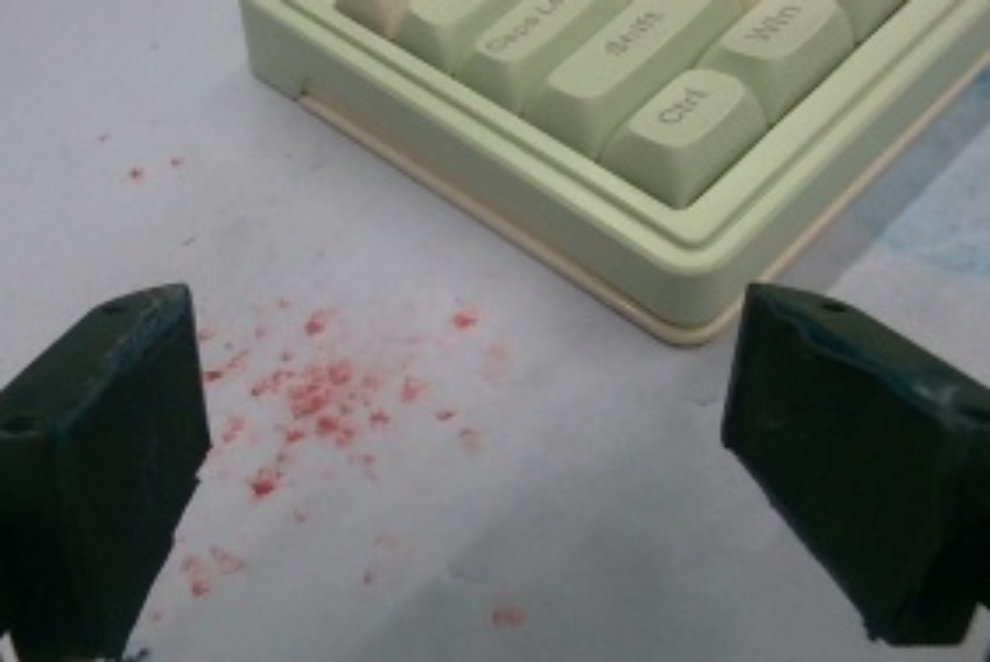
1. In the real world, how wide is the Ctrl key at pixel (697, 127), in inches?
0.9 inches
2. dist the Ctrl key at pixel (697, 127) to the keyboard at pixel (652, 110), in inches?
0.3 inches
